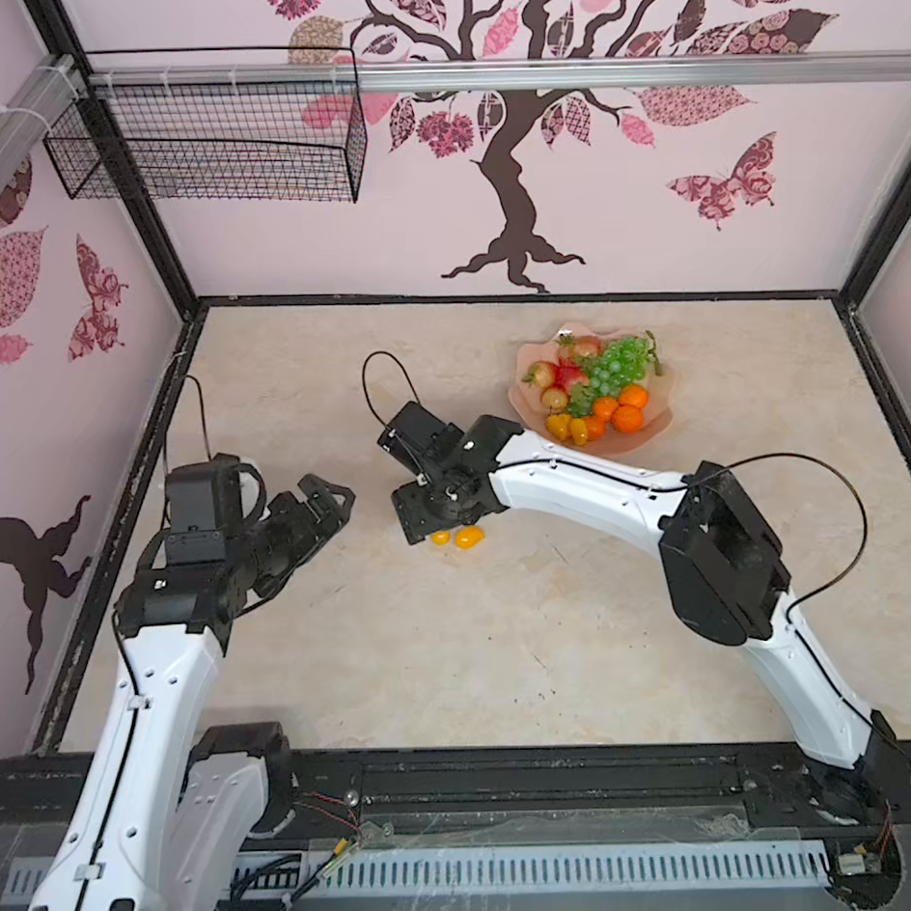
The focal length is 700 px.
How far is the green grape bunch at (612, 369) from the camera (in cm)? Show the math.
Actual size ≈ 14.5 cm
Endpoints: (570, 393), (654, 345)
Apparent size = √((654 - 570)² + (393 - 345)²) = 97 px
Distance from the camera = focal length · actual size / apparent size = 700 · 14.5 / 97 = 104.6 cm
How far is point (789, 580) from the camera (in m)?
0.599
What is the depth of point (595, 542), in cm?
94.8
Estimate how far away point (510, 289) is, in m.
1.254
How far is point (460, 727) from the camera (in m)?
0.807
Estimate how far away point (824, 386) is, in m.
1.116
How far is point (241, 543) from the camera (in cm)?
65.3
